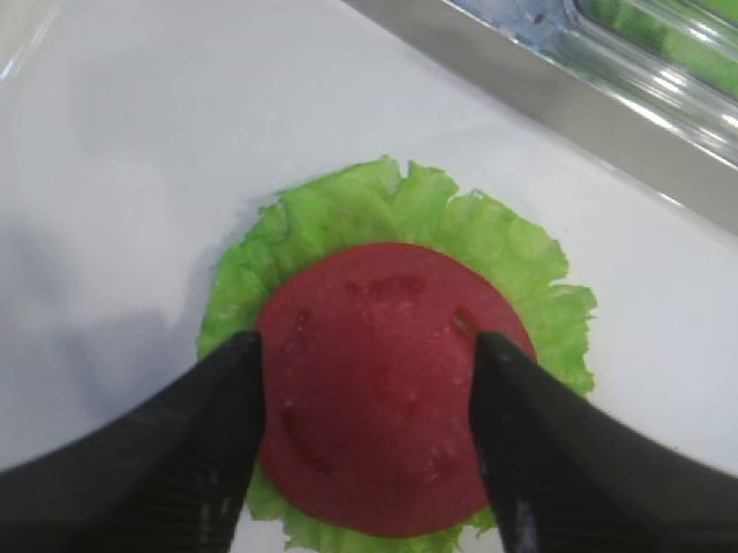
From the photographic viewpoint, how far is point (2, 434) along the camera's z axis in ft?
0.576

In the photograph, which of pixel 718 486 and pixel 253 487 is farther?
pixel 253 487

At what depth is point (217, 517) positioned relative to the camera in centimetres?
9.1

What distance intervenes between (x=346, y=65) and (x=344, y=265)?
0.251 feet

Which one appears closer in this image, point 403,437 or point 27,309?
point 403,437

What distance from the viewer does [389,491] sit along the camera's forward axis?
0.151 metres

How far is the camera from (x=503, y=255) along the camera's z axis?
0.172m

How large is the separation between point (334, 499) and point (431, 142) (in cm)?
11.7

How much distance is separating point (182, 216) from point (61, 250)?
39 mm

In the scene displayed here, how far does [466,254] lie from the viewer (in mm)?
171

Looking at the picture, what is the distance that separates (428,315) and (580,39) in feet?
0.293

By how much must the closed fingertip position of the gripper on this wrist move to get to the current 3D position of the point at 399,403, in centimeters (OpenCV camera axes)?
(0.8, 1.4, 2.9)

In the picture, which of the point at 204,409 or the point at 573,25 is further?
the point at 573,25

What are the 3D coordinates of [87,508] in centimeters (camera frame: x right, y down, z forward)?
(-2.7, 2.4, 5.4)

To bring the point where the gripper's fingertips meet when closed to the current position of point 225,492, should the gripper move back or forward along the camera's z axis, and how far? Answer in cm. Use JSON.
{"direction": "back", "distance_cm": 2.8}

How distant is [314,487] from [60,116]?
0.141 m

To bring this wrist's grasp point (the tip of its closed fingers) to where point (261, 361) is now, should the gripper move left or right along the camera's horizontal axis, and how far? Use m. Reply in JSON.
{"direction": "left", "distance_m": 0.022}

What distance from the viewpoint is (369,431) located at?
0.150 m

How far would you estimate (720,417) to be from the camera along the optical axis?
195 mm

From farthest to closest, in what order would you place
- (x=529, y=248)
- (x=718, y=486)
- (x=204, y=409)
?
(x=529, y=248) → (x=204, y=409) → (x=718, y=486)

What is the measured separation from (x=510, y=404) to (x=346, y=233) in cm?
8.5

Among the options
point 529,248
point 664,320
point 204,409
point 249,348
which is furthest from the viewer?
point 664,320

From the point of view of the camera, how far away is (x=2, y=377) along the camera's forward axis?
177 mm

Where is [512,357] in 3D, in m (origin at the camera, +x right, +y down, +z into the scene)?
(0.026, 0.018, 0.104)

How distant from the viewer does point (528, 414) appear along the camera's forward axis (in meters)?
0.086

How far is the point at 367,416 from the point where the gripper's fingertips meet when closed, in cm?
3.3

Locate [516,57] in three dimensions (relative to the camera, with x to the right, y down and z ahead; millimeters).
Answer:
(45, -63, 177)
